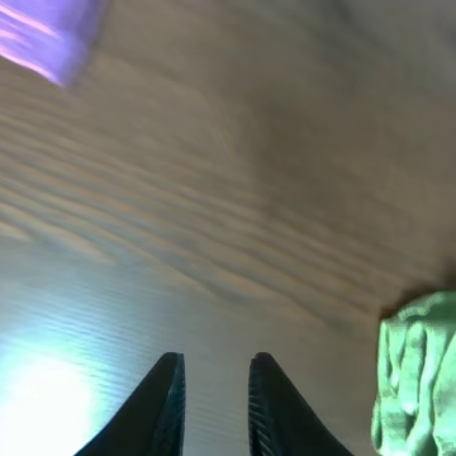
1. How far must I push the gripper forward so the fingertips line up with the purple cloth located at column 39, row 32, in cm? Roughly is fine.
24
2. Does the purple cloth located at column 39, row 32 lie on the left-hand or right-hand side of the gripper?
left
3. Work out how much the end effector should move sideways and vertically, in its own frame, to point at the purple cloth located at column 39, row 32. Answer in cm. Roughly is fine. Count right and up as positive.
[-12, 7]
